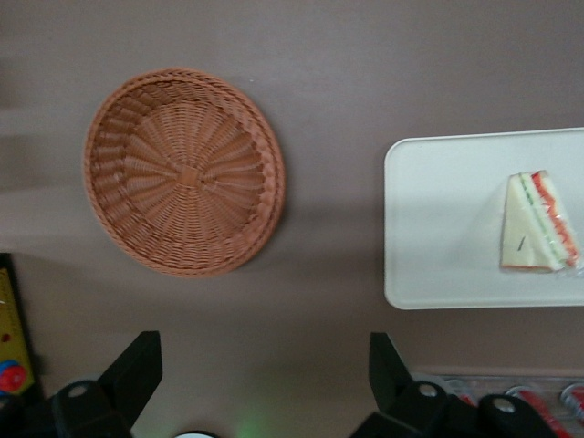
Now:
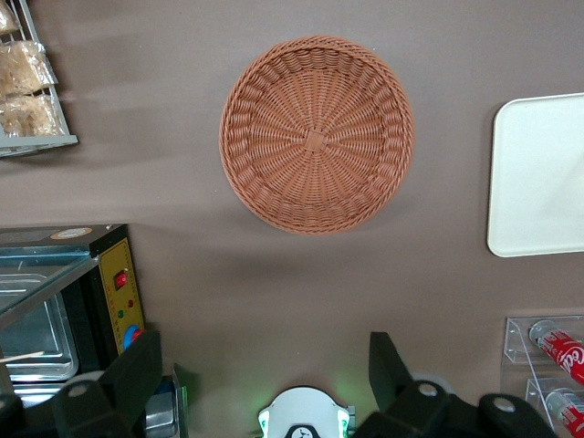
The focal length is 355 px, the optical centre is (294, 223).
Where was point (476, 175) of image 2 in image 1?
[370, 219]
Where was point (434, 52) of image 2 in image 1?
[317, 85]
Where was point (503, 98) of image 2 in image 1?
[395, 136]
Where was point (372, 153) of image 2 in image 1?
[252, 192]
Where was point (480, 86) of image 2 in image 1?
[368, 123]
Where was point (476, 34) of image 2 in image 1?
[361, 67]
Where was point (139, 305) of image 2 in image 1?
[21, 338]
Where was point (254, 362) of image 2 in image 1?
[146, 403]
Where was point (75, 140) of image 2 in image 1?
out of view
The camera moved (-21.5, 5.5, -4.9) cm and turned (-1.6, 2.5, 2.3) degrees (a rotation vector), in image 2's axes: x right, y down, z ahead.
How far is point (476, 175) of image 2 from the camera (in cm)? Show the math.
In image 1: (370, 219)
Lens distortion: small
Corrected for the turn = (370, 219) rotated by (1.6, -2.5, -2.3) degrees = (354, 206)
Shift in x = 354 - 476 = -122 px
Pixels from centre = 354 - 294 = 60 px
Depth = (focal length · move right - pixels from centre · move ahead) / shift = (355 · (-21.5) - 60 · (-4.9)) / (-122) = (-7632.5 - (-294)) / (-122) = -7338.5 / (-122) = 60.2 cm
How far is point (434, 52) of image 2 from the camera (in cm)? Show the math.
In image 1: (317, 85)
Lens distortion: small
Corrected for the turn = (317, 85) rotated by (1.6, -2.5, -2.3) degrees = (296, 73)
Shift in x = 296 - 434 = -138 px
Pixels from centre = 296 - 294 = 2 px
Depth = (focal length · move right - pixels from centre · move ahead) / shift = (355 · (-21.5) - 2 · (-4.9)) / (-138) = (-7632.5 - (-9.8)) / (-138) = -7622.7 / (-138) = 55.2 cm
